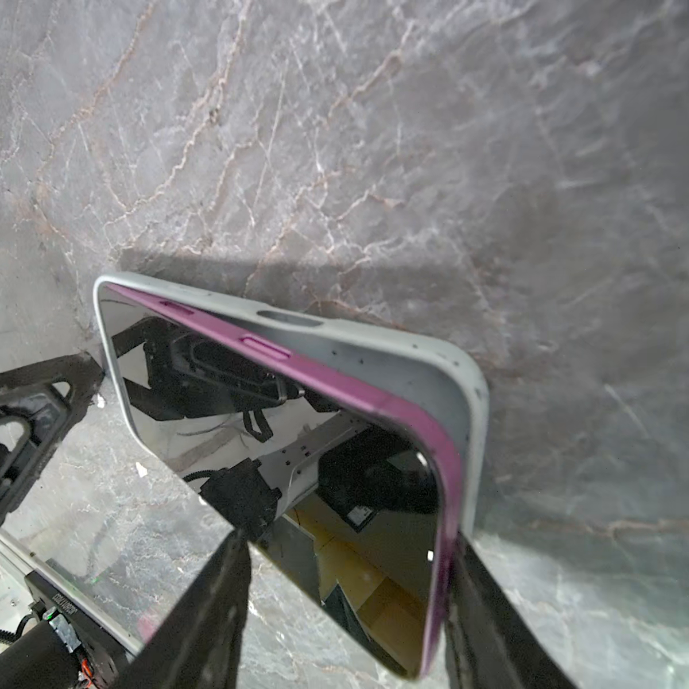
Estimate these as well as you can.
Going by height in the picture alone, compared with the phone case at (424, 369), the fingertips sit lower.
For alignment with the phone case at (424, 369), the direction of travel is right.
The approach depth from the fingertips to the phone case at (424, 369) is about 15 millimeters.
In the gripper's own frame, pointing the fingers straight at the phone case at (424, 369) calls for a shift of 21 millimeters right and 39 millimeters up.
